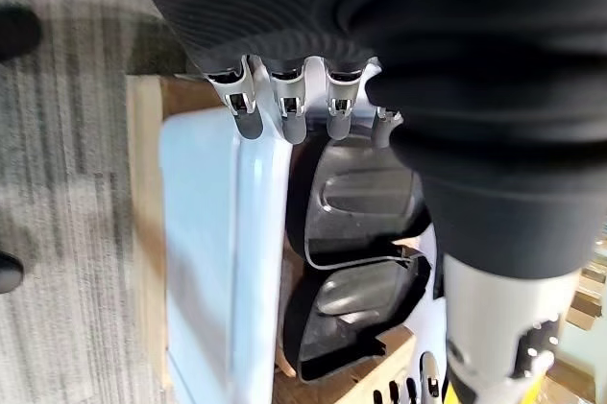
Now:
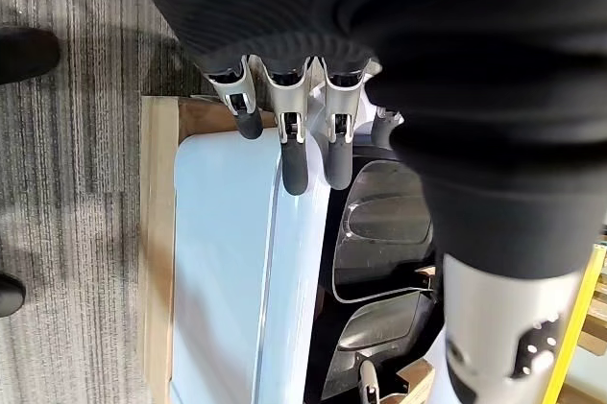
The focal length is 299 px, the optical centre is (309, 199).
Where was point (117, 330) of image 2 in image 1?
[115, 306]
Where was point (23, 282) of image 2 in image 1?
[21, 260]
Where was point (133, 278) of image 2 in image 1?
[128, 256]
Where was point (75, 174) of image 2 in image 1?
[64, 155]
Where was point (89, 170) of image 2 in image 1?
[78, 151]
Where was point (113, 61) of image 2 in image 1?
[96, 40]
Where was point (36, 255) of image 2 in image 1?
[31, 234]
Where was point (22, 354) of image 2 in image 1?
[25, 328]
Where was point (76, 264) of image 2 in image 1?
[71, 243]
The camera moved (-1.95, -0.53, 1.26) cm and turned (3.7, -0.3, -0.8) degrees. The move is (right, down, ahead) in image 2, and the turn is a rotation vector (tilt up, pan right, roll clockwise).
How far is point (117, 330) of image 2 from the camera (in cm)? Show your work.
Match in image 1: (115, 306)
Lens distortion: small
Without the rotation = (115, 306) rotated by (-3.7, 0.3, 0.8) degrees = (111, 325)
Parallax in x = 111 - 117 = -6 px, too small to triangulate
Estimated depth ≈ 55.5 cm
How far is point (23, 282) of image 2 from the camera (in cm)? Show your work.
Match in image 1: (21, 260)
Lens distortion: small
Without the rotation = (21, 260) rotated by (-3.7, 0.3, 0.8) degrees = (19, 276)
Parallax in y = 276 - 282 = -6 px, too small to triangulate
Estimated depth ≈ 47.0 cm
